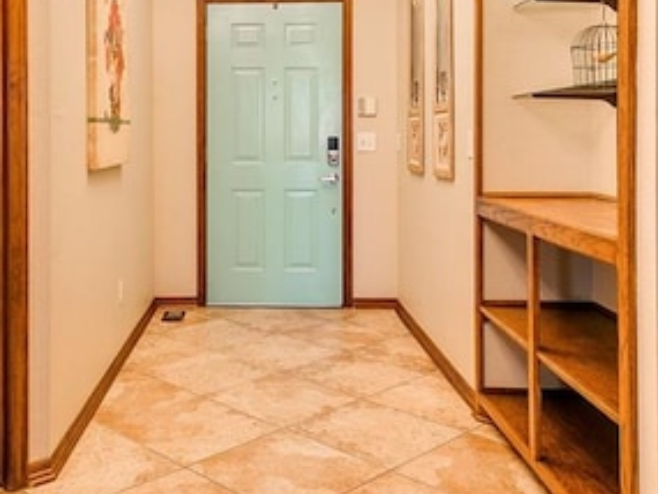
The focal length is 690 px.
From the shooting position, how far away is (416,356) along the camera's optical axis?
12.7ft

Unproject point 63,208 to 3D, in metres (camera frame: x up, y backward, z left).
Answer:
(0.14, -2.43, 0.97)

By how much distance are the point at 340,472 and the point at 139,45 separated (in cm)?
267

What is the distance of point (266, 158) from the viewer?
467 cm

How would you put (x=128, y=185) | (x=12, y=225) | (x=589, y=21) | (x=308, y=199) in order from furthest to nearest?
(x=308, y=199), (x=128, y=185), (x=589, y=21), (x=12, y=225)

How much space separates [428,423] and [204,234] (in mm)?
2260

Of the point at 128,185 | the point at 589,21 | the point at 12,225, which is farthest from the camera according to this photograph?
the point at 128,185

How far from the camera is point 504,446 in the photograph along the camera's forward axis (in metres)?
2.81

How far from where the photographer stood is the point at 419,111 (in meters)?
3.98

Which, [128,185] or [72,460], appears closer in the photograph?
[72,460]

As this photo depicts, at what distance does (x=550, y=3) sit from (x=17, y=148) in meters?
2.11

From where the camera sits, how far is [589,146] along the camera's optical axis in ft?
9.66

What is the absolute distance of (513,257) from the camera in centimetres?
296

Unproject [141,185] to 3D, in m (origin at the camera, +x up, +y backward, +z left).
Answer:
(0.38, -4.14, 1.16)

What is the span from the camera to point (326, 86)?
182 inches

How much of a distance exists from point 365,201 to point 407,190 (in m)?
0.41

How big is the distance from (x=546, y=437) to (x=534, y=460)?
0.52 feet

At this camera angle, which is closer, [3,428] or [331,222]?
[3,428]

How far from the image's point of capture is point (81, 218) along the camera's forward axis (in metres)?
2.70

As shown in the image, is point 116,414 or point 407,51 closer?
point 116,414

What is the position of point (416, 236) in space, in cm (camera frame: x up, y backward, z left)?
(8, -419, -49)

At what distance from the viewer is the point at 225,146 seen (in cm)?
464

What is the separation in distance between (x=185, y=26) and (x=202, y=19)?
12 centimetres
